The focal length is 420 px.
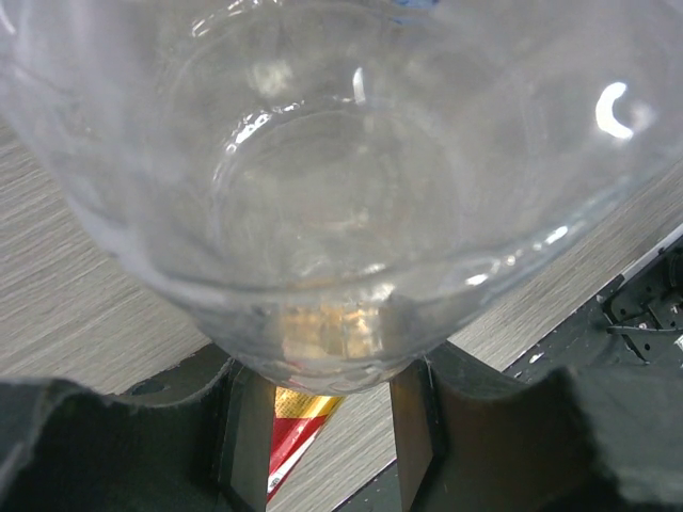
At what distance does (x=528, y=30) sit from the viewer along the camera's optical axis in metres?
0.40

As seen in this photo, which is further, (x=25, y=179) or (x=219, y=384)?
(x=25, y=179)

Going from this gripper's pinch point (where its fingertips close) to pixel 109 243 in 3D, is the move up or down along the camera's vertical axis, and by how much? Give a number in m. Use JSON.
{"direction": "up", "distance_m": 0.030}

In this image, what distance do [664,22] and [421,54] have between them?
0.841 ft

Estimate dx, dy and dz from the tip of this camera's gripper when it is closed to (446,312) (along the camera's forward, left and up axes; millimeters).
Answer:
(210, -92, -28)

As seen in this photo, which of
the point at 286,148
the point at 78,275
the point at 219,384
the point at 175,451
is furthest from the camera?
the point at 286,148

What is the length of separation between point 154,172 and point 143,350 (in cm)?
14.3

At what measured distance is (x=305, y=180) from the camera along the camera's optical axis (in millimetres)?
361

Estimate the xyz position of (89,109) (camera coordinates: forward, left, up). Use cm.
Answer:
(34.1, 20.8, 12.2)

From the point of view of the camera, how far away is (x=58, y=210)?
0.32 metres

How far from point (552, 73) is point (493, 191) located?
0.443ft

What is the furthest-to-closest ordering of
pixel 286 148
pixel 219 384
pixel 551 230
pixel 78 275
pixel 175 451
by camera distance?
pixel 551 230 > pixel 286 148 > pixel 78 275 > pixel 219 384 > pixel 175 451

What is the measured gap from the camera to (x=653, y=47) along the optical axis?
1.365ft

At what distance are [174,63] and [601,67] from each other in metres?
0.40

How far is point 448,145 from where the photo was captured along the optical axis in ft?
1.27

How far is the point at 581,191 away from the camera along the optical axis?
39.9cm

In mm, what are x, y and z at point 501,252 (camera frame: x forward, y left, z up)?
(374, -142, 5)

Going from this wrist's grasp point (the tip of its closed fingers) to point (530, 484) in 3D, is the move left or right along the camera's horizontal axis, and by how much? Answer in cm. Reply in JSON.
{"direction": "right", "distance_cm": 2.1}

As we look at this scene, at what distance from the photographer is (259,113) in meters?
0.36

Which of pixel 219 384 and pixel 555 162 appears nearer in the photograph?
pixel 219 384

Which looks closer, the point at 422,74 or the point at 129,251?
the point at 129,251

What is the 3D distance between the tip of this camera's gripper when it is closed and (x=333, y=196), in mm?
221

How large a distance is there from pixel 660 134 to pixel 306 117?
1.173ft

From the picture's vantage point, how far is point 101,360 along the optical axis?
310 mm

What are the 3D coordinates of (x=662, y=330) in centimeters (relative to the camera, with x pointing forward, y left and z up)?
(40.2, -31.0, -7.0)

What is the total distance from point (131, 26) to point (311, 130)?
170 mm

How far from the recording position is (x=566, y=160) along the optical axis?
1.305 ft
